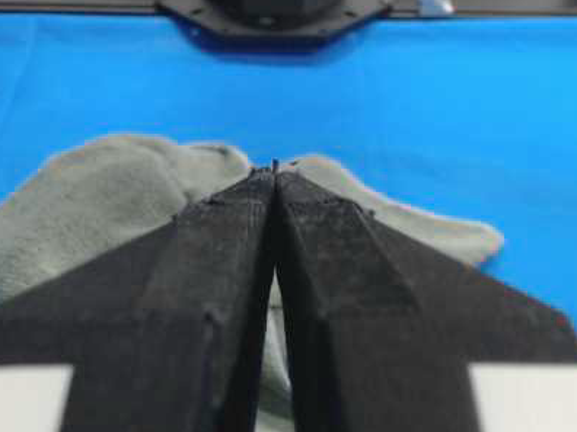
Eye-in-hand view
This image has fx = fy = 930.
Range to the towel at (96, 204)?
A) 0.53 m B) 0.38 m
Answer: A)
Checking: how far is the spot at pixel (437, 45) from my camera right now?
A) 0.29 m B) 0.18 m C) 0.78 m D) 0.48 m
Answer: C)
Range to the spot at pixel (238, 77)?
A) 1.30 m B) 0.40 m C) 0.72 m
Answer: C)
So how far away from us is the spot at pixel (386, 346) in this picture?
A) 0.08 m B) 0.04 m C) 0.01 m D) 0.02 m
Answer: A)
